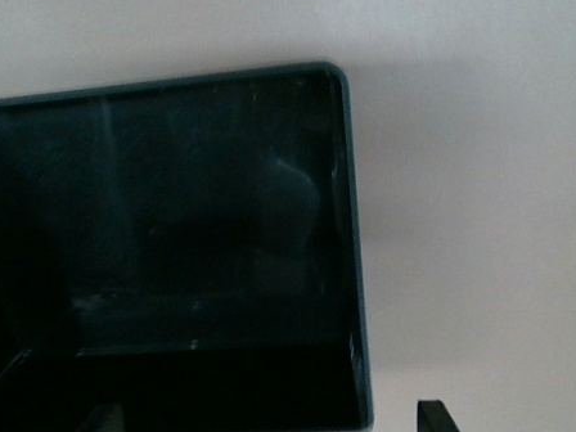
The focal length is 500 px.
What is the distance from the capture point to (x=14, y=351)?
41.5 cm

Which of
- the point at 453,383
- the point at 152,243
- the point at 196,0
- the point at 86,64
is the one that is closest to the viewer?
the point at 196,0

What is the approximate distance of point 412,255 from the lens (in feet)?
1.279

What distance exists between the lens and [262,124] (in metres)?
0.357

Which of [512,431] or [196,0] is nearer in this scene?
[196,0]

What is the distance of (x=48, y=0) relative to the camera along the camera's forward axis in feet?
1.151

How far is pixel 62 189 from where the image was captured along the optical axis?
1.265 ft

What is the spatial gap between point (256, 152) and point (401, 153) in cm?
10.6

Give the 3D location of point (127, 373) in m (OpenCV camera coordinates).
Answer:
(-0.128, 0.127, 0.399)

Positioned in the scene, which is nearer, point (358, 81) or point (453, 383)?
point (358, 81)

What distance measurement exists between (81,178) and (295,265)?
176 mm

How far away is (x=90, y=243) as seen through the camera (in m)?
0.403

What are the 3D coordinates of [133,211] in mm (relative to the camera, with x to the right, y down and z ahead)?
(-120, -3, 390)

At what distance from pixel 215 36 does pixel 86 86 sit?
0.341ft

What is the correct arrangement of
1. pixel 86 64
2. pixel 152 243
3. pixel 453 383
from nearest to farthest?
pixel 86 64 → pixel 152 243 → pixel 453 383

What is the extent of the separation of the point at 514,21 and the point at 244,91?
0.610 ft

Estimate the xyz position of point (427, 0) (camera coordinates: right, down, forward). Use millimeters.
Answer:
(92, -141, 325)

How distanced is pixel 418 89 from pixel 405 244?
119mm

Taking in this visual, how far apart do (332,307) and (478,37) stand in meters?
0.225

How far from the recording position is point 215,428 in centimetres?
33.7

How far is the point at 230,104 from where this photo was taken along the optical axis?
35.3 cm

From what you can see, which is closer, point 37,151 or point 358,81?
point 358,81

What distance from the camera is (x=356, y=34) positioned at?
33.7cm
